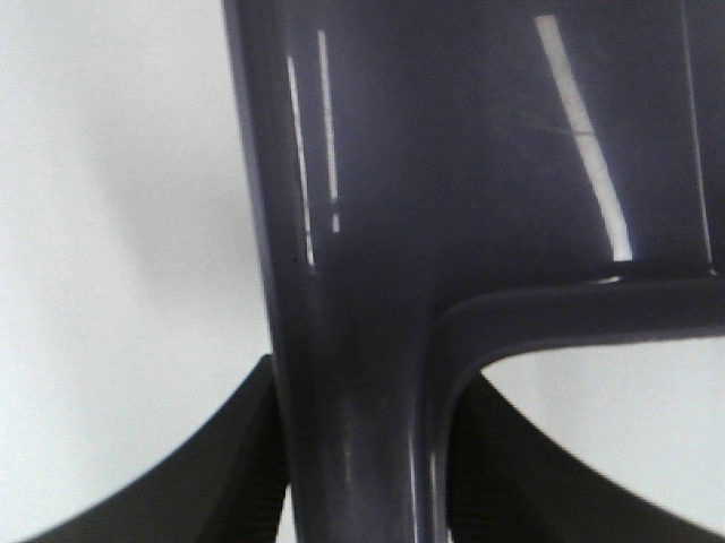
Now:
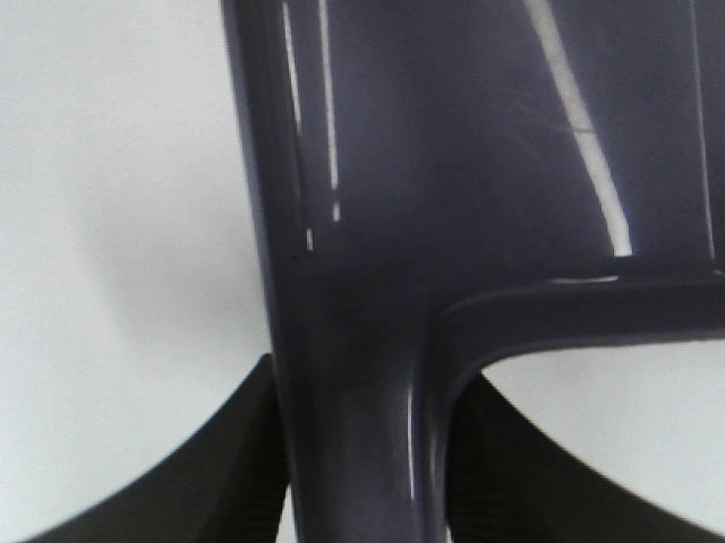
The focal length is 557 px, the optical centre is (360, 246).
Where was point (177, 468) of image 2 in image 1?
on the gripper
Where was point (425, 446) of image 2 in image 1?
moved
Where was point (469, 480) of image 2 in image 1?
on the gripper
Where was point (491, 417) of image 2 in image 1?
on the gripper
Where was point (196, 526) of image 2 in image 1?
on the gripper
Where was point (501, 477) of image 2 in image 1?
on the gripper
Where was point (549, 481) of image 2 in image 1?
on the gripper
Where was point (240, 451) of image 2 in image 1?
on the gripper
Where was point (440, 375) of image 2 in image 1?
on the gripper
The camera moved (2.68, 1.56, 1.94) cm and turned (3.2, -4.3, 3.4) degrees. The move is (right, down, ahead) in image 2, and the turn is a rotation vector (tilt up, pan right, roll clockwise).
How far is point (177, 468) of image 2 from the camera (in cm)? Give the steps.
Same point in image 1: it moves with the camera, so can't triangulate
Estimated depth ≈ 7.6 cm
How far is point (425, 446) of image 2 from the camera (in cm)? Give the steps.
Same point in image 1: it moved, so can't triangulate
Estimated depth ≈ 11.9 cm
